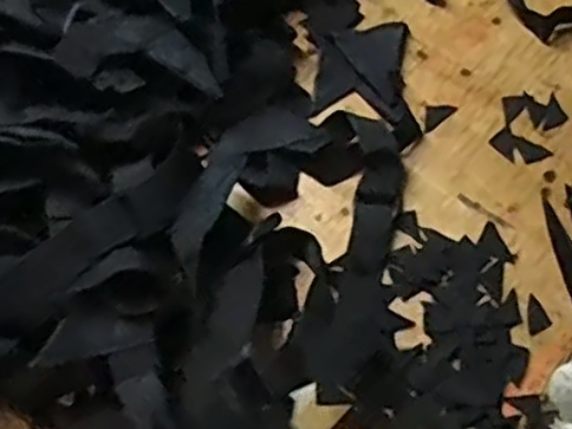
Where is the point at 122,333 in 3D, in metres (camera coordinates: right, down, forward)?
(-0.086, 0.066, 0.477)

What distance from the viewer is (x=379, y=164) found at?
0.545 metres

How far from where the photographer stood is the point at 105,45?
0.541 meters

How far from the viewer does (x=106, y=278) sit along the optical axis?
0.473 m

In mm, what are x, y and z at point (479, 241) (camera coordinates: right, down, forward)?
(131, 19, 530)

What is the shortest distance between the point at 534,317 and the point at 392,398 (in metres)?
0.105

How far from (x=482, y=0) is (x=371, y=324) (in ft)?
0.925

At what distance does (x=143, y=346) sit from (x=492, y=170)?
0.840 feet

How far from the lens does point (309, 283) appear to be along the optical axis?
52.8 cm

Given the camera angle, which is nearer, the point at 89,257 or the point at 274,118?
the point at 89,257

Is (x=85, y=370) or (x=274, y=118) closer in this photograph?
(x=85, y=370)

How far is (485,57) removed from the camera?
0.603m

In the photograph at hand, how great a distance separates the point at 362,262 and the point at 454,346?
8.1 cm

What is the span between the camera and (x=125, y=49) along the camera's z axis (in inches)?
21.40

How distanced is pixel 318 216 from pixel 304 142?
0.051 metres

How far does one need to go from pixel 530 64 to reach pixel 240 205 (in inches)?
9.48

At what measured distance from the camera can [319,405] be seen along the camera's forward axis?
495 millimetres

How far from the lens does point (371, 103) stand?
23.06 inches

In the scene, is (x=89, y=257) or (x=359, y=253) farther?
(x=359, y=253)

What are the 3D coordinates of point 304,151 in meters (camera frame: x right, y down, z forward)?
(0.015, -0.042, 0.553)

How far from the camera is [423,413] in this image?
0.485 metres
